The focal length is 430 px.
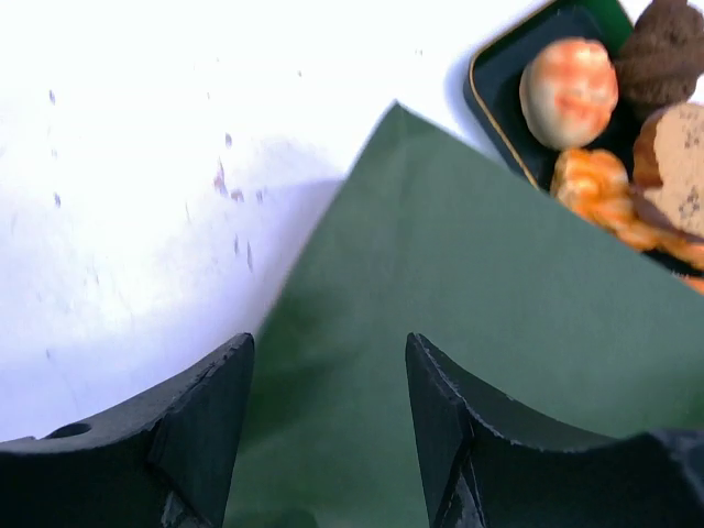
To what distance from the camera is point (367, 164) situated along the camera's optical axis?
0.198 m

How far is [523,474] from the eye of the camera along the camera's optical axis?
0.173 ft

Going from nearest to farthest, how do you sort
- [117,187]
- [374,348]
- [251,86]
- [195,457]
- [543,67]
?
[195,457] < [374,348] < [117,187] < [251,86] < [543,67]

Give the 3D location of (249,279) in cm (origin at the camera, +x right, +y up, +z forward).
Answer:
(-7.1, -0.8, 27.9)

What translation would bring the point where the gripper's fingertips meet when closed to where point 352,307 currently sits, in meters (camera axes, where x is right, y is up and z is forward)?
(0.005, 0.007, 0.041)

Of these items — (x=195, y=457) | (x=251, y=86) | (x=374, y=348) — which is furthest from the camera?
(x=251, y=86)

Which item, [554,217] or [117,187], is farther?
[117,187]

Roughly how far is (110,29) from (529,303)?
294mm

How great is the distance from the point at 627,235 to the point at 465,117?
0.545 ft

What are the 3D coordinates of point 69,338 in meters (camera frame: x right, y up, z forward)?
(-0.168, -0.041, 0.246)

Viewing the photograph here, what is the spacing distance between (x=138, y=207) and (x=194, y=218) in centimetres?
3.3

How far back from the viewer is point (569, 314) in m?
0.201

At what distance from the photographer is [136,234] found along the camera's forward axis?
0.261 m

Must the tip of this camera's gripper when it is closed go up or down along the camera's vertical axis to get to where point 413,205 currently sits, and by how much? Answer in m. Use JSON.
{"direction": "up", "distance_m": 0.053}

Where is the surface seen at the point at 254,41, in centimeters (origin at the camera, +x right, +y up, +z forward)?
(-7.1, 15.5, 29.1)

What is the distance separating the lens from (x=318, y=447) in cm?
18.2

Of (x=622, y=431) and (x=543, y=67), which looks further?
(x=543, y=67)

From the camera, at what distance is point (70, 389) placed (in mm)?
244

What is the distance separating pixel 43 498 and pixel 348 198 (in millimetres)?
161

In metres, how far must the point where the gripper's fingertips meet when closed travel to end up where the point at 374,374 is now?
0.048

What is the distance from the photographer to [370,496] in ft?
0.605

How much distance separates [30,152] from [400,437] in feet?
0.853

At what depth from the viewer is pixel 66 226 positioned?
9.82 inches

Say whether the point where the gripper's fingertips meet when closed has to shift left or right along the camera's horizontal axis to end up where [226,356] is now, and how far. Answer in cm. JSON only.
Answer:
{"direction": "left", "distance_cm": 2.8}

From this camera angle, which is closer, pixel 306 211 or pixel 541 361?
pixel 541 361

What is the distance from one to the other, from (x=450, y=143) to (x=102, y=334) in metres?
0.224

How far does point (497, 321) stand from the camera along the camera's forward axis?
0.645ft
